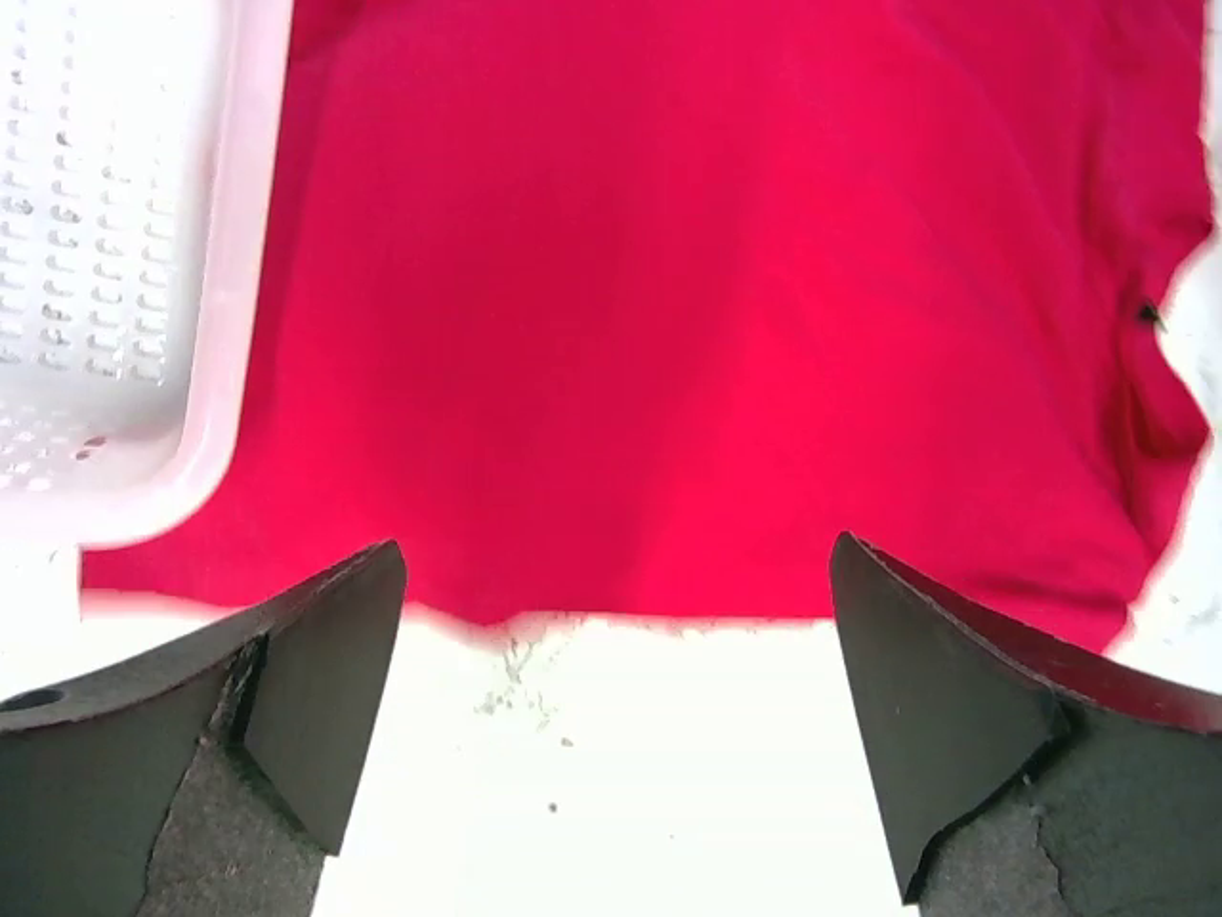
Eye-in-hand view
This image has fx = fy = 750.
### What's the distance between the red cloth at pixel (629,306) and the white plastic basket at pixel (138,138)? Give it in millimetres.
roughly 210 mm

